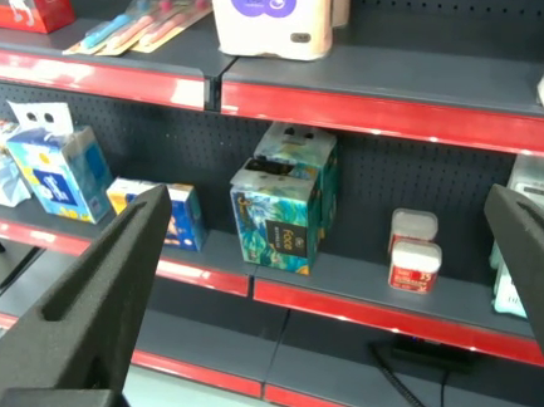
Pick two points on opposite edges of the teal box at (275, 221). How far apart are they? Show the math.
Actual size ≈ 19.3 cm
Edge pixels: (275, 162), (275, 266)
Size in pixels = 266 - 162 = 104 px
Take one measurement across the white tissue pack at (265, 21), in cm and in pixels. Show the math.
Actual size ≈ 14.9 cm
Edge pixels: (216, 21), (332, 21)
Size in pixels = 332 - 216 = 116 px
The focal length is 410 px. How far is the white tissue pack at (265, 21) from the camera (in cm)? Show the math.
Distance = focal length × actual size / size in pixels = 410 × 14.9 / 116 = 52.7 cm
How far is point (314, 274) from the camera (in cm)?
76.2
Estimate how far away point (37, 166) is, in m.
0.78
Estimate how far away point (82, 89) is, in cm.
56.0
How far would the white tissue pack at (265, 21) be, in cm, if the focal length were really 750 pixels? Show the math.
Distance = focal length × actual size / size in pixels = 750 × 14.9 / 116 = 96.3 cm
